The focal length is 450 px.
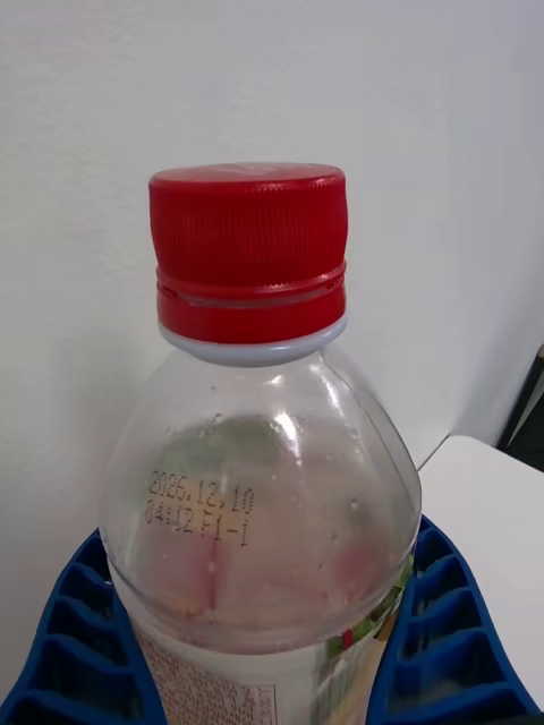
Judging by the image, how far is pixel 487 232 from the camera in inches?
17.07

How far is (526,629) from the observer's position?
46.8 cm

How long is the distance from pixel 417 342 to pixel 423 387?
0.076 meters

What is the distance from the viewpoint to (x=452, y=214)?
1.227 ft

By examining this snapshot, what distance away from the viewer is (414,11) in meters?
0.252

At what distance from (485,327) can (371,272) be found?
0.292 m

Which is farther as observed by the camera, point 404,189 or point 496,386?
point 496,386

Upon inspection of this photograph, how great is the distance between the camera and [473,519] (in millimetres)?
590

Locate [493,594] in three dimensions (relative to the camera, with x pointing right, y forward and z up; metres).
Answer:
(0.253, 0.500, -0.260)

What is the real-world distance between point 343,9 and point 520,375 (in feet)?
2.342

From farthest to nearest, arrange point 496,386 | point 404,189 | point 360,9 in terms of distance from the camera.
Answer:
point 496,386 > point 404,189 > point 360,9

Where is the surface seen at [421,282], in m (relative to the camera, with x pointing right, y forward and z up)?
(0.130, 0.382, 0.071)

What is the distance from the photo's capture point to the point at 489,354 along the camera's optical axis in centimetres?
60.4

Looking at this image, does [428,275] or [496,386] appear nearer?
[428,275]

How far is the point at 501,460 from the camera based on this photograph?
0.691 metres

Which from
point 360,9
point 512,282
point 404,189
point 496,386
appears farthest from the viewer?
point 496,386

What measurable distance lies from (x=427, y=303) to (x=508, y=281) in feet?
0.670

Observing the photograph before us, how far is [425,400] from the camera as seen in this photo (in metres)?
0.506

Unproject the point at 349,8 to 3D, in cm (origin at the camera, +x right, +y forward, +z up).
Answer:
(4.0, 22.1, 17.8)

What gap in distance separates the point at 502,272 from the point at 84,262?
0.480 m

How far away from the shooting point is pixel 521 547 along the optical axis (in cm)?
55.6

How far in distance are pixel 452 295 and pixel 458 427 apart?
0.957 feet
